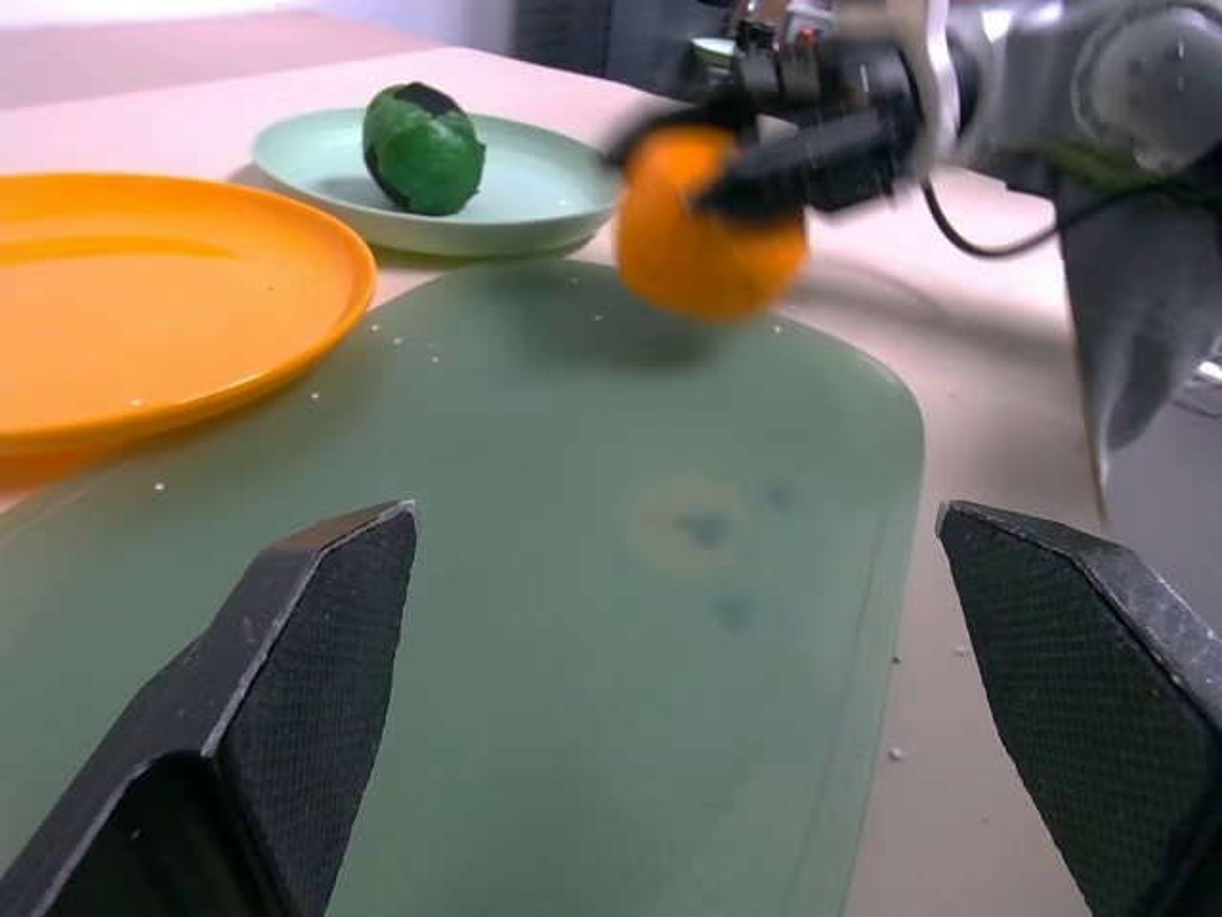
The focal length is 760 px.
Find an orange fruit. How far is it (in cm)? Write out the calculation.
Position in the image: (701, 266)
Edges: (622, 211), (805, 238)
Span in pixels = sqrt((805 - 622)**2 + (238 - 211)**2) = 185 px
Real span ~ 7.0 cm
Distance = focal length * real span / span in pixels = 760 * 7.0 / 185 = 28.8 cm
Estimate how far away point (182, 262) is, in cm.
30.6
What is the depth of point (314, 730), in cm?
6.9
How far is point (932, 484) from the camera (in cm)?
26.0
